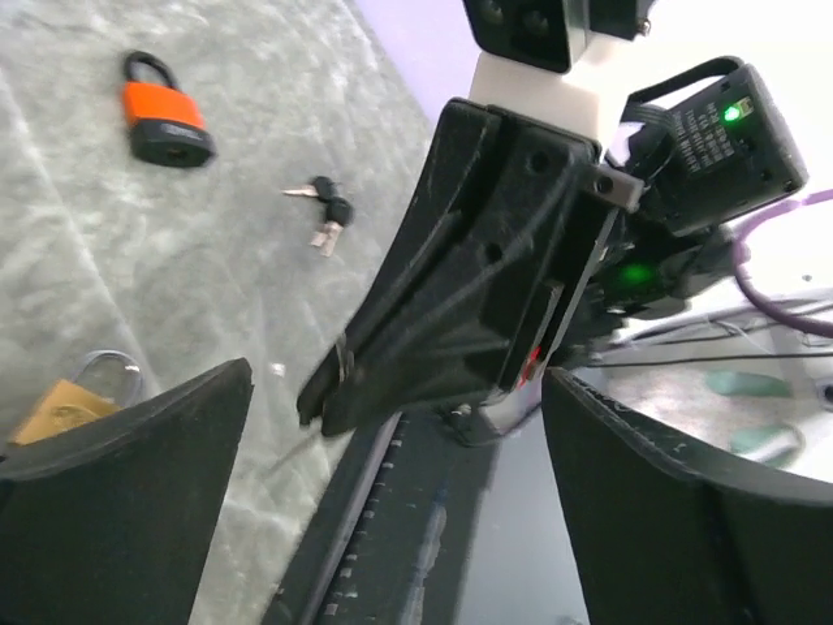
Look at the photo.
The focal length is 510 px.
Determine whether the padlock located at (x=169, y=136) must move left or right to become horizontally centred in the image.
right

Which horizontal direction in the frame should the gripper slide to line up with the small metal key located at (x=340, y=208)?
left

